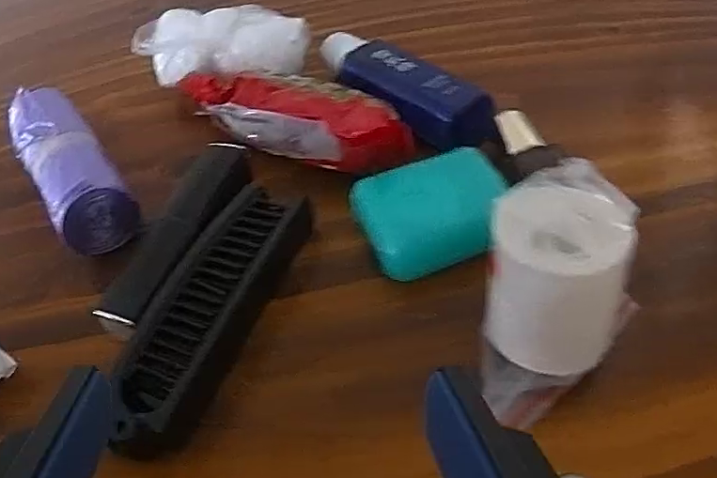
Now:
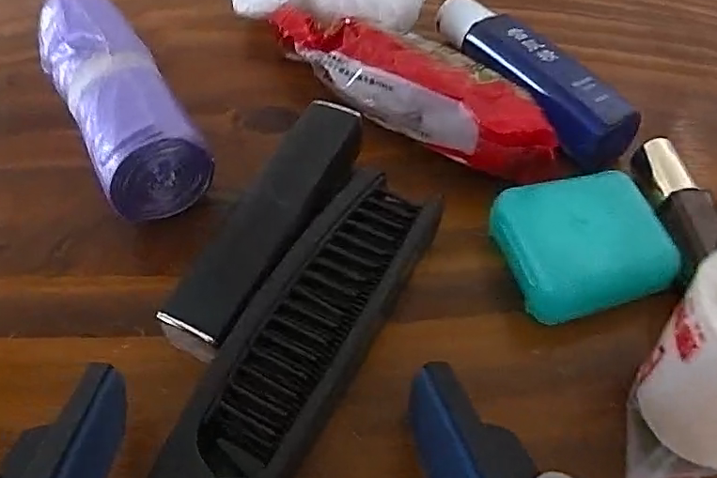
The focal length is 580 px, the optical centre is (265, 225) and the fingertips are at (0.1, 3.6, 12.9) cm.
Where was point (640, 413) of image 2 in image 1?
[488, 338]
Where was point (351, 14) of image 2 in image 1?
[243, 69]
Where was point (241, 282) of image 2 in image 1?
[151, 281]
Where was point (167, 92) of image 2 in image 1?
[103, 156]
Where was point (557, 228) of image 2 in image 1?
[400, 202]
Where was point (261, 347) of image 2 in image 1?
[166, 324]
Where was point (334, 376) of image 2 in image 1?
[216, 337]
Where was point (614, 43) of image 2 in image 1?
[503, 38]
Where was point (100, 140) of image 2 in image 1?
[52, 199]
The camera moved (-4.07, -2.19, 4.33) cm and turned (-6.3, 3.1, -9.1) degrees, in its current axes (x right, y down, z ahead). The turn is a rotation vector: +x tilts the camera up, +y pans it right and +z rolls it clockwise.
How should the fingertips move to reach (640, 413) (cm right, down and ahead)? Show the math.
Match in image 1: (488, 338)
Lens distortion: too large to triangulate
Depth ≈ 11.7 cm
Right of the camera ≈ 9.3 cm
Down from the camera ≈ 4.7 cm
From the fingertips = (right, down, depth) − fingertips = (9.3, 4.7, 11.7) − (0.1, 3.6, 12.9) = (9.2, 1.1, -1.2) cm
If I closed now, would that point be between the fingertips? no
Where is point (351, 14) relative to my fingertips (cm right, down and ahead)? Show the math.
Match in image 1: (243, 69)
Lens distortion: small
Corrected for the turn = (243, 69) rotated by (6.3, -3.1, 9.1) degrees = (241, -6)
Parallax in x = 241 − 351 = -110 px
Pixels from centre = 241 − 265 = -24 px
Depth = (focal length × move right − pixels from centre × move ahead) / parallax = (580 × (-4.07) − (-24) × 4.33) / (-110) = (-2360.6 − (-103.92)) / (-110) = -2256.68 / (-110) = 20.5 cm
Right of the camera ≈ 3.2 cm
Down from the camera ≈ -7.9 cm
From the fingertips = (right, down, depth) − fingertips = (3.2, -7.9, 20.5) − (0.1, 3.6, 12.9) = (3.1, -11.5, 7.6) cm
If I closed now, would that point be between the fingertips? no
